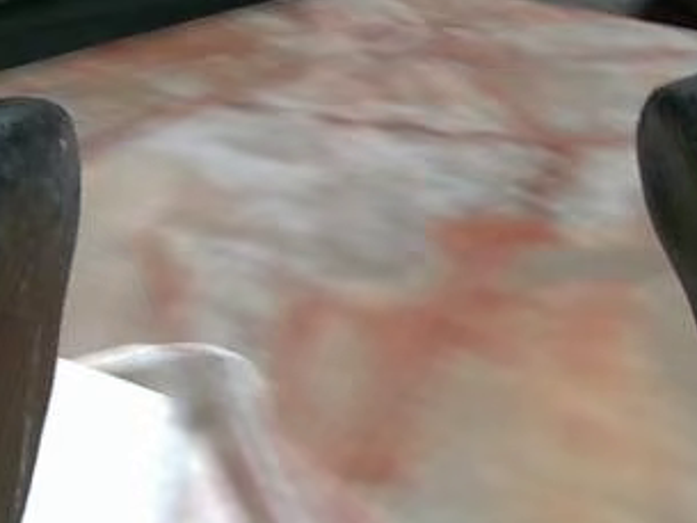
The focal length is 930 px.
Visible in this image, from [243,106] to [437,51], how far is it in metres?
0.184

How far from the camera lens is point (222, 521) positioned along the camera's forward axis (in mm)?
263

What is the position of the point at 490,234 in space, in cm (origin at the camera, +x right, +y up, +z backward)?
(6.3, 1.3, -42.2)

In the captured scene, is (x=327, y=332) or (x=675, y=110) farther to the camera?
(x=327, y=332)

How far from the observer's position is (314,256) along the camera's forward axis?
1.310 feet

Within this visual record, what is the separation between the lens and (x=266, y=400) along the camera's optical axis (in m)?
0.312

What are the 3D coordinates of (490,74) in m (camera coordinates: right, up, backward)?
(0.094, 0.128, -0.623)

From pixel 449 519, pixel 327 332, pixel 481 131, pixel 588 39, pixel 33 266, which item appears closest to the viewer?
pixel 33 266

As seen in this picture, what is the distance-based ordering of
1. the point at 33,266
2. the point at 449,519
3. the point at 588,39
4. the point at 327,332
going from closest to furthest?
the point at 33,266
the point at 449,519
the point at 327,332
the point at 588,39

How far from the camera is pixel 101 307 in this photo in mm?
357

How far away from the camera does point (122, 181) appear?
18.07 inches

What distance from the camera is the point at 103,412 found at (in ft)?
0.939

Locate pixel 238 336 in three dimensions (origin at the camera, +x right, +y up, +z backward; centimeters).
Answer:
(-4.2, -2.8, -34.4)

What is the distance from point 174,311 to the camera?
0.357 m

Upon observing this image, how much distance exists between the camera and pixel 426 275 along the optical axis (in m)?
0.390

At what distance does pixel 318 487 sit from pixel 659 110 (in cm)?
20.1

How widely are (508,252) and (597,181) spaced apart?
0.316 feet

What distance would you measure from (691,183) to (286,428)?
22.4 cm

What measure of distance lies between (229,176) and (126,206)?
0.059 m

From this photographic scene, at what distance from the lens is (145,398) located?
0.298 meters

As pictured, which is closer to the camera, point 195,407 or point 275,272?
point 195,407

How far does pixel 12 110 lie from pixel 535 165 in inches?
16.85

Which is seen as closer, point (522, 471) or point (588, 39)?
point (522, 471)
